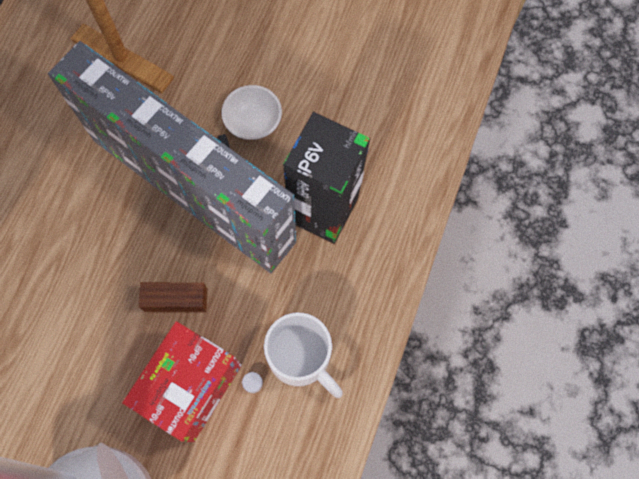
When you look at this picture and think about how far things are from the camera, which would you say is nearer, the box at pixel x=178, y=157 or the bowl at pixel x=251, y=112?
The box.
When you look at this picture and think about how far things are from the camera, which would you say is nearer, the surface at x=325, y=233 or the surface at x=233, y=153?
The surface at x=233, y=153.
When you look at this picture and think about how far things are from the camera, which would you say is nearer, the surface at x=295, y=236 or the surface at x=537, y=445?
The surface at x=295, y=236.
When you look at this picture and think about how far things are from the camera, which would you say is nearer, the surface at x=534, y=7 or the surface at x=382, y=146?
The surface at x=382, y=146.
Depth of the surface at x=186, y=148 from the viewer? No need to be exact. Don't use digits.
Thirty-one inches.
